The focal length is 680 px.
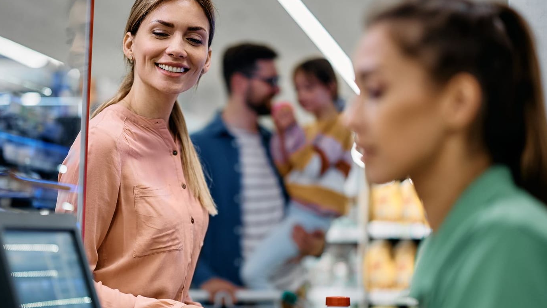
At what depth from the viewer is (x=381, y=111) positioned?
720 mm

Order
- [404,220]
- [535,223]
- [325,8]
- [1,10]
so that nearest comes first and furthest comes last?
1. [535,223]
2. [1,10]
3. [404,220]
4. [325,8]

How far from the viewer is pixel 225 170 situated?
6.35 meters

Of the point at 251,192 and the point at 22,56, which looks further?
the point at 251,192

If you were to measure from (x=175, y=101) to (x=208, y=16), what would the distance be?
26 cm

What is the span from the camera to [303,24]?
23.7 feet

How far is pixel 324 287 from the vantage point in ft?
19.8

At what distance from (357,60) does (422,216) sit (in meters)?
4.90

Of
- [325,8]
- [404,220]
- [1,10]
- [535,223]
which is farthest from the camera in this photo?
[325,8]

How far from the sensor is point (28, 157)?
3104mm

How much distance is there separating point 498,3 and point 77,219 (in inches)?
39.8

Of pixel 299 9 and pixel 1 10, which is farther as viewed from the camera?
pixel 299 9

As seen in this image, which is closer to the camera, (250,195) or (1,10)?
(1,10)

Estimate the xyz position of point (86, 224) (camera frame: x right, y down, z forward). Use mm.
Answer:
(-438, 164, 1585)

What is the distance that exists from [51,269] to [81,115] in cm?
54

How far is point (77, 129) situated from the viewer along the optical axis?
5.30ft

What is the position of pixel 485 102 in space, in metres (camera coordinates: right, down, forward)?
(0.22, -0.05, 0.70)

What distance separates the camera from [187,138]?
1968 mm

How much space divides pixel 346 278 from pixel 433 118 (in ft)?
17.4

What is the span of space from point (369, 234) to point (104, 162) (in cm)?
432

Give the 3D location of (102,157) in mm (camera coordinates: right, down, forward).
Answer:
(-411, 9, 1625)

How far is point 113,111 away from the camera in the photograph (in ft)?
5.77

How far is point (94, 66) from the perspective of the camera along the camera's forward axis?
7.75m
